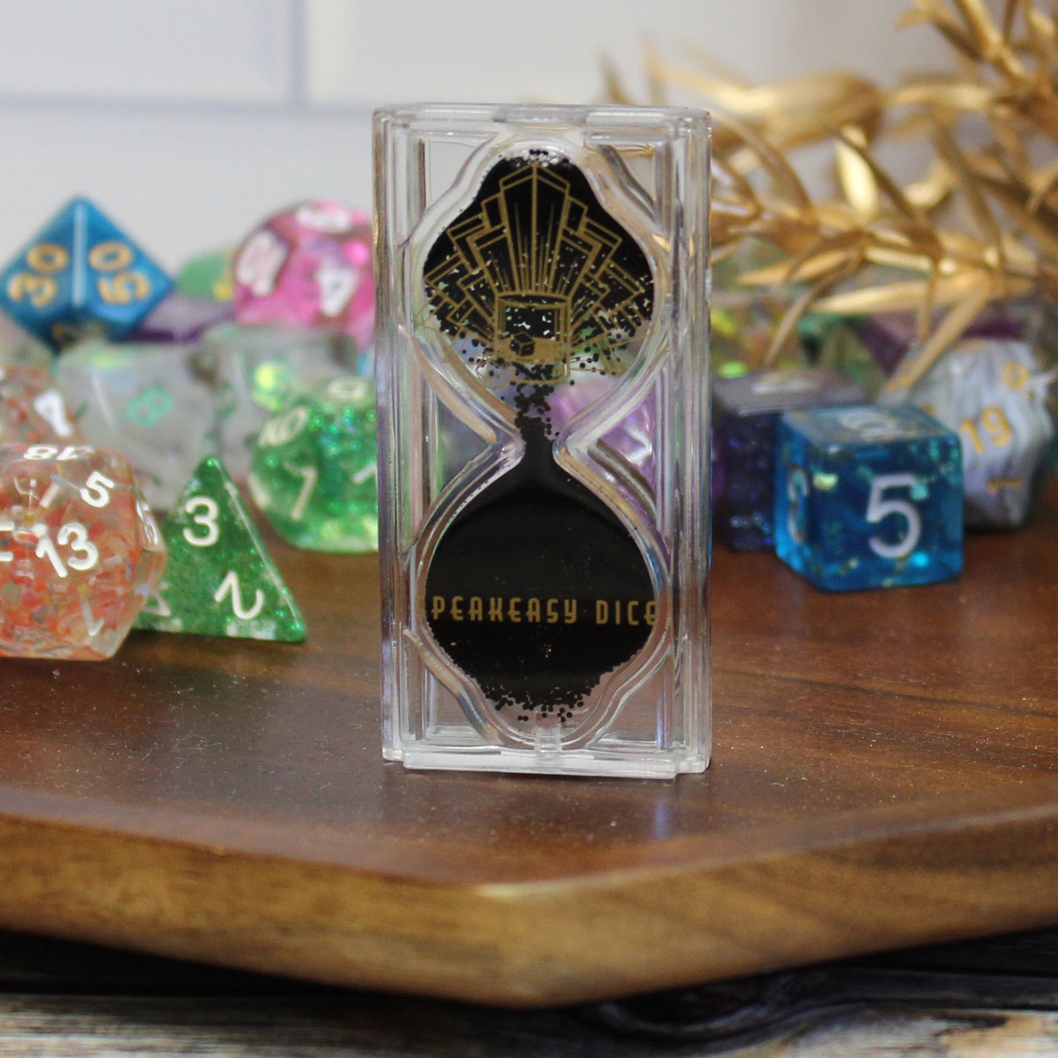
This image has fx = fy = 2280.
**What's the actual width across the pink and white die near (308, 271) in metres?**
0.017 meters

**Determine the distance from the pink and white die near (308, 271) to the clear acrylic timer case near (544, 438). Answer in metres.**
0.095 meters

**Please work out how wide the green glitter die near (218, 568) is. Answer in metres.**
0.017 meters

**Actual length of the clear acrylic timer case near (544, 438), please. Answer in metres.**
0.056 meters

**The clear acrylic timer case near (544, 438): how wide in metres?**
0.028 meters

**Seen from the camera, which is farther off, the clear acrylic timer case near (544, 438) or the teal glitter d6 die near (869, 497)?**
The teal glitter d6 die

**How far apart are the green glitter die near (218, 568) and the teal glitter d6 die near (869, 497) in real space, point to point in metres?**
0.067 meters

